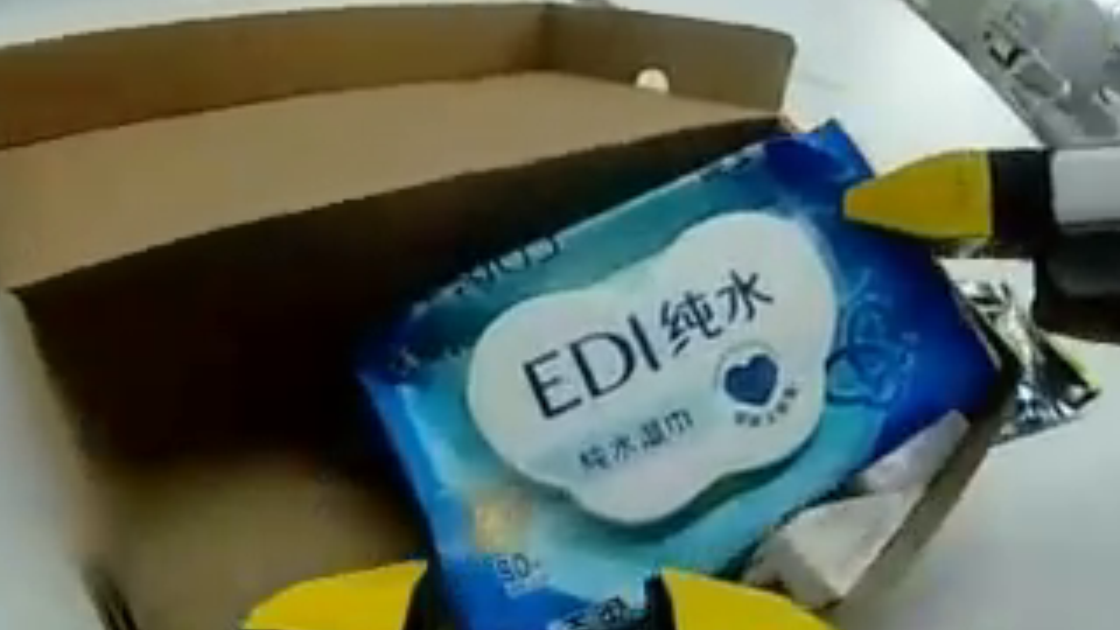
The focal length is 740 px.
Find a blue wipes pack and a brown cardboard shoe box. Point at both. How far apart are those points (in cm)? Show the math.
Blue wipes pack: at (645, 386), depth: about 19.5 cm
Brown cardboard shoe box: at (204, 204), depth: about 17.2 cm
Gap across the image: about 12.3 cm
Depth gap = 19.5 - 17.2 = 2.3 cm
Distance = sqrt(gap across the image^2 + depth gap^2) = sqrt(12.3^2 + 2.3^2) = 12.5 cm
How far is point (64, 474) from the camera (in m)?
0.181
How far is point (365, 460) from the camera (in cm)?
22.0
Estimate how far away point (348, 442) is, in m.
0.222
